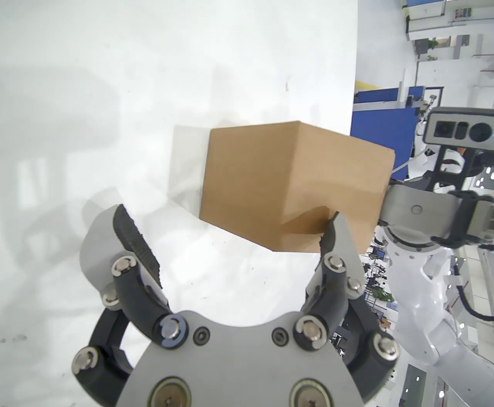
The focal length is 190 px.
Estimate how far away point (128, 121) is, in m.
0.112
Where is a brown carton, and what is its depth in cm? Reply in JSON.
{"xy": [275, 182], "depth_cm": 11.8}
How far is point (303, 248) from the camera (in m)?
0.126
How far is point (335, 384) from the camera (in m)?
0.048
